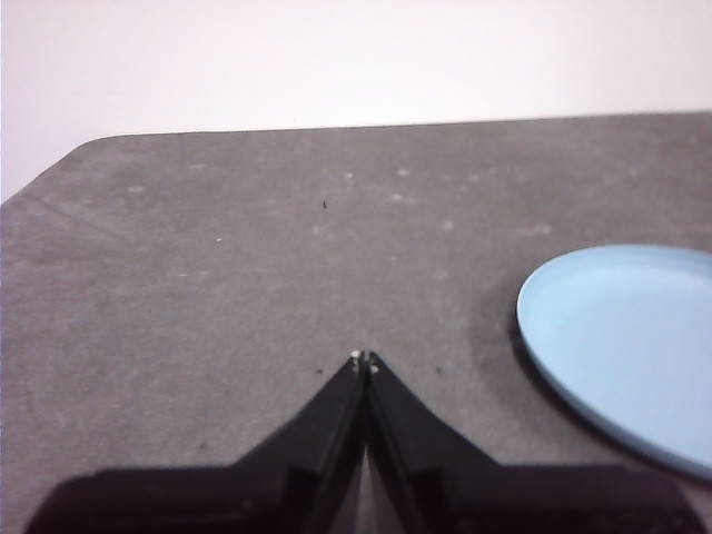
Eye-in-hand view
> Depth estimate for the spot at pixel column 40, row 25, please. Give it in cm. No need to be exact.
About 66 centimeters
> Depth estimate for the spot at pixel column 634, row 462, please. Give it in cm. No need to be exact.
About 25 centimeters
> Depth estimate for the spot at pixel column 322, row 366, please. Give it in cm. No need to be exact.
About 31 centimeters
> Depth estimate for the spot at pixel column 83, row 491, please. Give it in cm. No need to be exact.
About 5 centimeters
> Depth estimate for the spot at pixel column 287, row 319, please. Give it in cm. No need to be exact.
About 35 centimeters
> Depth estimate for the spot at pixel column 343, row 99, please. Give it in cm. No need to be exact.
About 74 centimeters
